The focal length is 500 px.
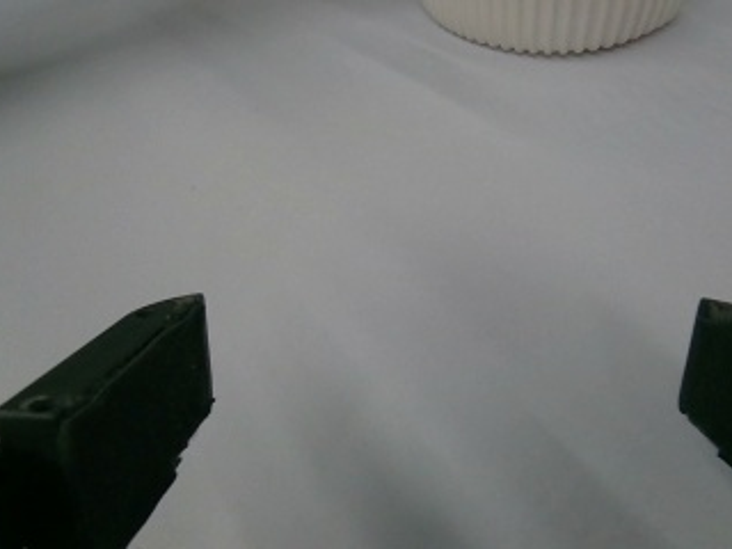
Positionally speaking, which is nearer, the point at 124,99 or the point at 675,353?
the point at 675,353

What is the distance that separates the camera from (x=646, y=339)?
0.136m

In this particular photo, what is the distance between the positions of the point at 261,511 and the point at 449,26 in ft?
0.817

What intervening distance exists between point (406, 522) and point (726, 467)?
7.7 centimetres

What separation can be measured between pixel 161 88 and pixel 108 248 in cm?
12.7

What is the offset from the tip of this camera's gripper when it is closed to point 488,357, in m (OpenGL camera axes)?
(0.020, -0.018, -0.030)

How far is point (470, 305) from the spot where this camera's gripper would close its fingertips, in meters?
0.047

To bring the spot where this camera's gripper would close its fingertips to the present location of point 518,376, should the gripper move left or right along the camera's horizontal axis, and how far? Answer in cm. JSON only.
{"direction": "right", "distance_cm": 2.7}

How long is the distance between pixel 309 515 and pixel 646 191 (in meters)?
0.152

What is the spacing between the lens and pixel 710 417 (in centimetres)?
8.0

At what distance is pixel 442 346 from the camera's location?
0.483ft

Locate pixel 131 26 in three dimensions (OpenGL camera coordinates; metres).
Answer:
(-0.164, 0.174, -0.356)

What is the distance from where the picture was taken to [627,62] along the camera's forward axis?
0.734ft

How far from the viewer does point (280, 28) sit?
1.024ft

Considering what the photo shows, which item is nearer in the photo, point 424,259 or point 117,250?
point 424,259

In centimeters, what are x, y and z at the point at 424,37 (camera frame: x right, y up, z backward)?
(3.3, 13.1, -27.3)

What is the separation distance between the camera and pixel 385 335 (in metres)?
0.154

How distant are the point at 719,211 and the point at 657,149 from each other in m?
0.036

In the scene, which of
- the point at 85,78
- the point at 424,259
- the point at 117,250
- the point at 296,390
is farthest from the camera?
the point at 85,78

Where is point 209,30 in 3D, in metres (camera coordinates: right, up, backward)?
(-0.102, 0.159, -0.329)

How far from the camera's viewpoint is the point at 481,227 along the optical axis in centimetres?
17.5

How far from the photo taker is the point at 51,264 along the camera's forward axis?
20.5 centimetres

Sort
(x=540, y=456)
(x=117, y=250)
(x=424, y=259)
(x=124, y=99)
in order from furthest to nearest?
(x=124, y=99) → (x=117, y=250) → (x=424, y=259) → (x=540, y=456)

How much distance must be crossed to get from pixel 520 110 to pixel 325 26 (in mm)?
151

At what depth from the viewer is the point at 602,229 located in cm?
16.4

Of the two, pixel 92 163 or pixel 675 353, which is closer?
pixel 675 353

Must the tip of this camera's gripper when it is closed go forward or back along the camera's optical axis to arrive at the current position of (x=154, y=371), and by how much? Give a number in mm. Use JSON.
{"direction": "back", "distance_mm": 42}
